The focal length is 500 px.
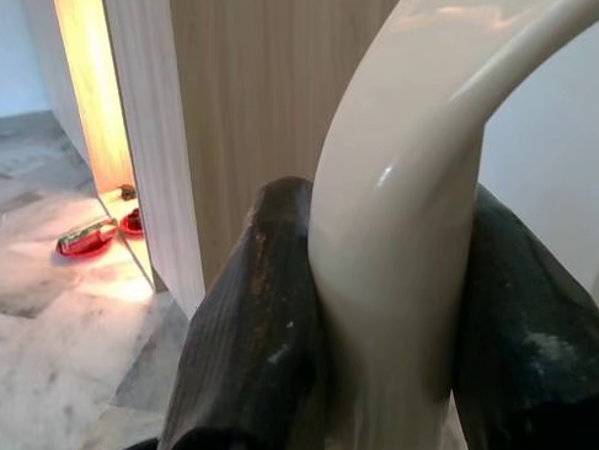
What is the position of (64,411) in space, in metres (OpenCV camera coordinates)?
(-0.446, 0.352, 0.972)

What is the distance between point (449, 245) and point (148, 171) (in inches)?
39.67

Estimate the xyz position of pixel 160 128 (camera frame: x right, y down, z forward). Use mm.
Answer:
(-236, -165, 845)

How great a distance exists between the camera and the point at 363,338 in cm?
6.4

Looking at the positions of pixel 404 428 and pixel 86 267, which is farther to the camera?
pixel 86 267

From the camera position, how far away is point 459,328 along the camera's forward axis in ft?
0.225

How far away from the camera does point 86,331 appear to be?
115.5 cm

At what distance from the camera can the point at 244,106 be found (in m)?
0.764

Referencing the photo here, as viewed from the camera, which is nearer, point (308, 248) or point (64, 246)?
point (308, 248)

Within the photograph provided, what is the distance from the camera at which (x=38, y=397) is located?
100.1 cm

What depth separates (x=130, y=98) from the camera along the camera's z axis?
96.8cm

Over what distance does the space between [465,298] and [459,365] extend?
1.0 centimetres

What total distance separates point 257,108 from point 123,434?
633 mm

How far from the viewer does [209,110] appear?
737 mm

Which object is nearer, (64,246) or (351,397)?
(351,397)

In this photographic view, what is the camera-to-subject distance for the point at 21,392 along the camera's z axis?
1.011m

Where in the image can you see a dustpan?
[415, 198]

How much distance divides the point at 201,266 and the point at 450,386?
0.807 metres
